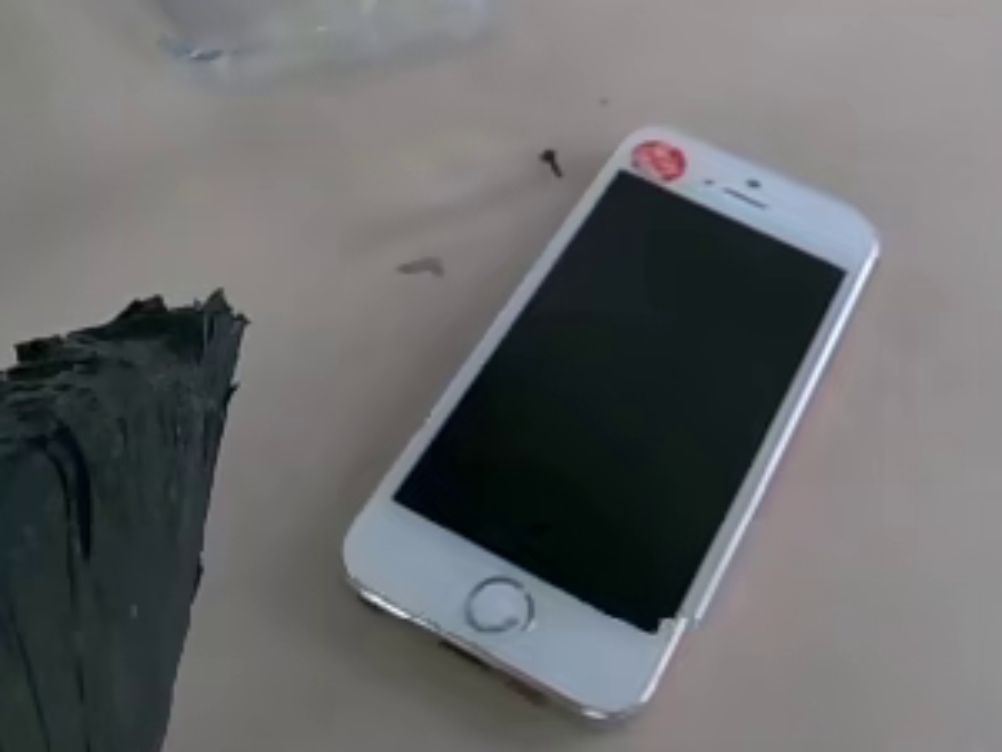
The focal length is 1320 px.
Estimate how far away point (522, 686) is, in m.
0.200
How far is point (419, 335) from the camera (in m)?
0.239
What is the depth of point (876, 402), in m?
0.237
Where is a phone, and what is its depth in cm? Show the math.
Location: (619, 419)
Endpoints: (481, 338), (766, 485)
Size in pixels = √((766 − 481)² + (485 − 338)²) = 321 px
Real size ≈ 5.5 cm
Distance from the camera = focal length × real size / size in pixels = 1320 × 5.5 / 321 = 22.6 cm
